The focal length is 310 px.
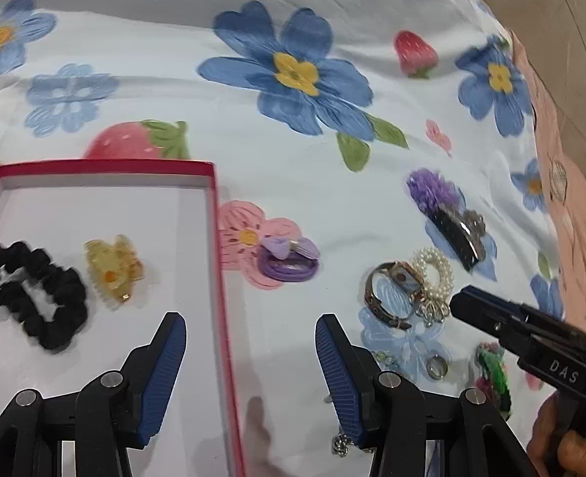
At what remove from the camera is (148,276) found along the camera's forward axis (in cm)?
19.7

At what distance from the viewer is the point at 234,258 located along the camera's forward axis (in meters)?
0.232

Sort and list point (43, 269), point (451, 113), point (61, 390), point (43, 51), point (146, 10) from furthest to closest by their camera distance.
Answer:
1. point (451, 113)
2. point (146, 10)
3. point (43, 51)
4. point (43, 269)
5. point (61, 390)

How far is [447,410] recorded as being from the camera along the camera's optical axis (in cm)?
6.9

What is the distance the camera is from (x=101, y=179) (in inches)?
8.64

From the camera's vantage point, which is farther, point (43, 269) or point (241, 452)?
point (43, 269)

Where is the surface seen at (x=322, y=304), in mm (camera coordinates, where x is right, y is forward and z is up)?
(24, 238, -51)

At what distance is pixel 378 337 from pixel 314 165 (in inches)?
7.18

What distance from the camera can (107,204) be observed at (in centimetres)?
21.5

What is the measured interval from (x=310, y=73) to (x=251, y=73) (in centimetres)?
10.2

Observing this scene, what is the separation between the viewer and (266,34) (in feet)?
1.280

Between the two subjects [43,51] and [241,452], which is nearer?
[241,452]

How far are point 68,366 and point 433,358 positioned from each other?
29.4 cm

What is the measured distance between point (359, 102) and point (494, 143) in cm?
37.0

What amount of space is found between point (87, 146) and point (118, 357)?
20.1 centimetres

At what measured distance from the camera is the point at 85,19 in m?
0.247

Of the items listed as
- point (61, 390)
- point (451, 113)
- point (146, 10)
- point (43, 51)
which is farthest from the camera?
point (451, 113)

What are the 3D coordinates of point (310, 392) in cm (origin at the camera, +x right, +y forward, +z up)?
(1.4, 19.3, -10.5)

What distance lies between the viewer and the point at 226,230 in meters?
0.244

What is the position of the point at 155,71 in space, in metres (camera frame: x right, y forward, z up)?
(-0.154, 0.295, 0.198)

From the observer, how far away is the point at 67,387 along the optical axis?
0.439 ft

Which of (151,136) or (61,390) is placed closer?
(61,390)

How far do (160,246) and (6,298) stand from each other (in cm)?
12.2
